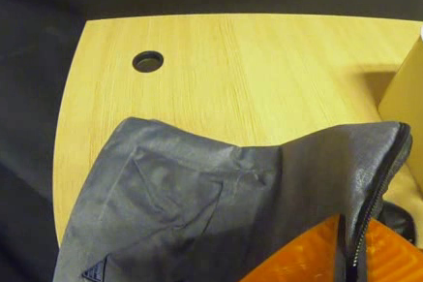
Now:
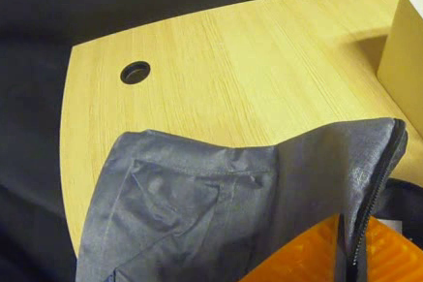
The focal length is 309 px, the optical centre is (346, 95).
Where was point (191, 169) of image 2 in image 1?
[195, 163]
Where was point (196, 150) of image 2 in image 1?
[202, 145]
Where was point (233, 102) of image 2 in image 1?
[241, 109]
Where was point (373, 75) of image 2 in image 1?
[374, 108]
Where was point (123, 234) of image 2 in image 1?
[119, 221]
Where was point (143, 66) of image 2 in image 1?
[157, 56]
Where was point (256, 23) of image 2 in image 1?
[271, 37]
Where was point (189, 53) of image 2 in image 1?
[203, 53]
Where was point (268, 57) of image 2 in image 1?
[279, 72]
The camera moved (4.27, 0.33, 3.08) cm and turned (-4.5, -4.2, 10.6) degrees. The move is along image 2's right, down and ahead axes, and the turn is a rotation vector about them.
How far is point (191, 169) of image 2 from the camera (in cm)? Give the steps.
In image 1: (195, 163)
Lens distortion: too large to triangulate
Depth by eye ~ 32.1 cm
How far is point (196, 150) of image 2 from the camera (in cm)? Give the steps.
In image 1: (202, 145)
Lens distortion: too large to triangulate
Depth by eye ~ 33.9 cm
